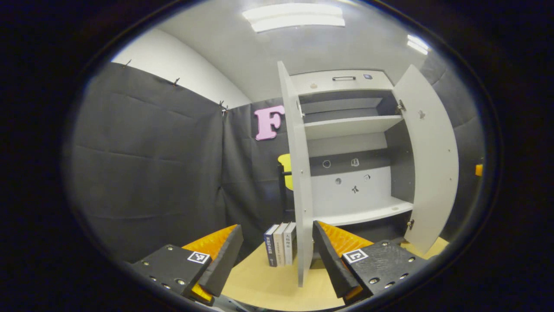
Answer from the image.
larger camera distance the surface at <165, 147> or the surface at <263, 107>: the surface at <263, 107>
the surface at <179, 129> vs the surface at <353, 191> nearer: the surface at <353, 191>
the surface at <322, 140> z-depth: 11.7 inches
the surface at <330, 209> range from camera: 10.9 inches
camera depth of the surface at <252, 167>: 17.8 inches
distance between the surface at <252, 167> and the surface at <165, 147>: 11.4 inches
